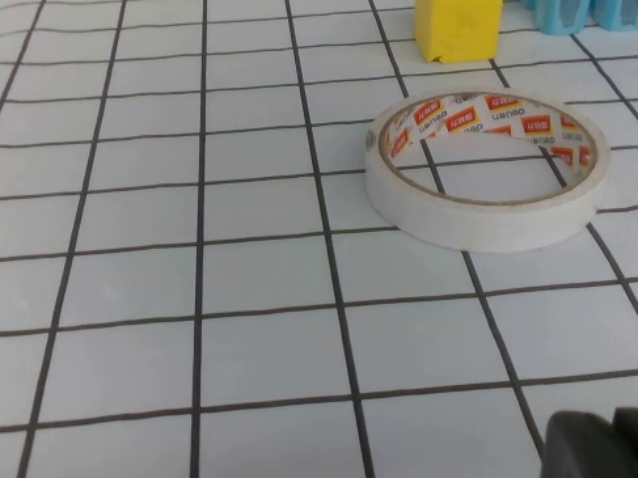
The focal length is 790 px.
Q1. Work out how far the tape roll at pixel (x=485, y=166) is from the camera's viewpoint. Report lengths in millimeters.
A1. 348mm from the camera.

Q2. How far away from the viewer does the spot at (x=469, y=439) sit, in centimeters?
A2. About 23.4cm.

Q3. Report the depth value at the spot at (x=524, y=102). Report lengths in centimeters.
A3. 35.6cm or so.

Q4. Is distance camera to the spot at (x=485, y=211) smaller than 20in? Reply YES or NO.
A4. YES

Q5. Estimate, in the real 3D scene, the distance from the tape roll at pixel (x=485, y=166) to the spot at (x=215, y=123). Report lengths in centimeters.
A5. I'd say 13.0cm.

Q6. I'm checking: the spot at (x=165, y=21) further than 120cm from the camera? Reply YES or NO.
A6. NO

